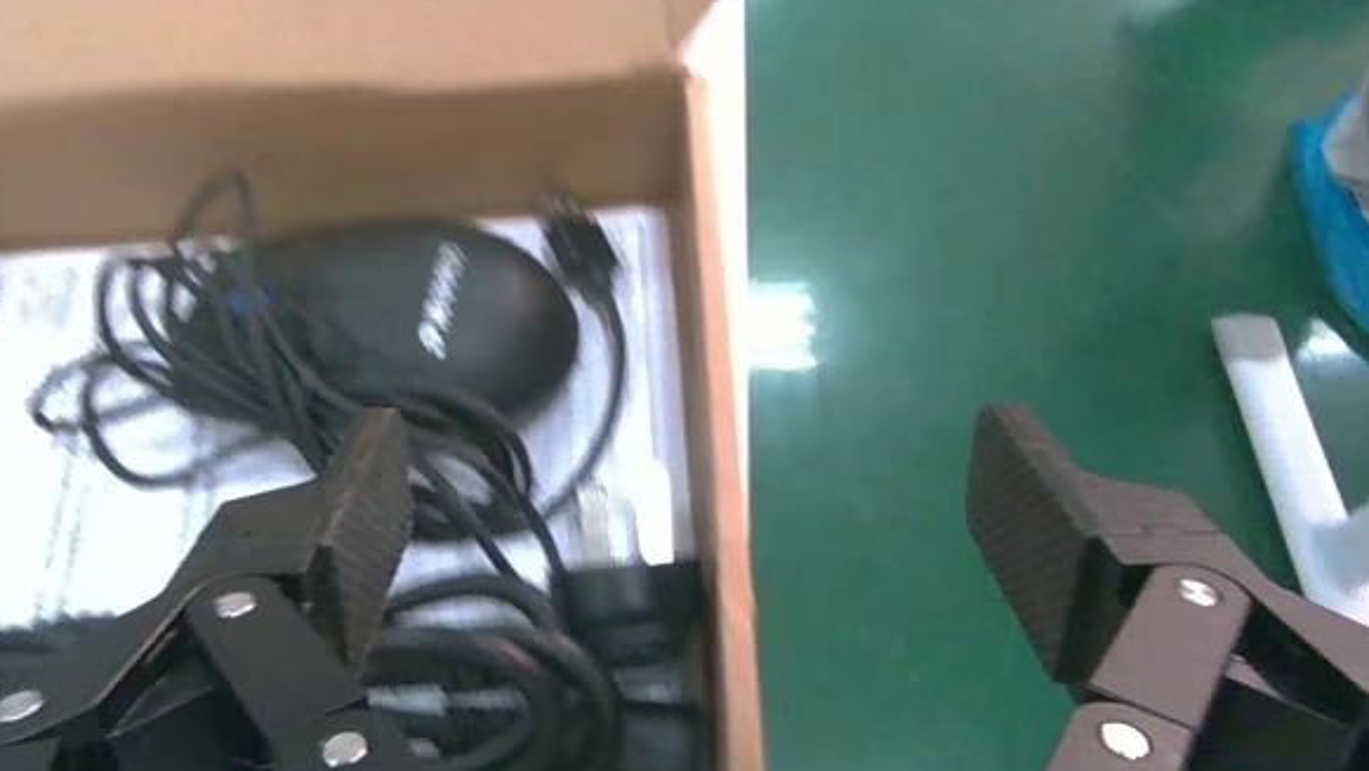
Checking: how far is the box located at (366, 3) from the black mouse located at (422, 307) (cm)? 8 centimetres
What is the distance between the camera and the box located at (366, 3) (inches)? 11 inches
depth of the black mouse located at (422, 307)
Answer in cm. 26 centimetres
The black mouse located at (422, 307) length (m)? 0.10 metres
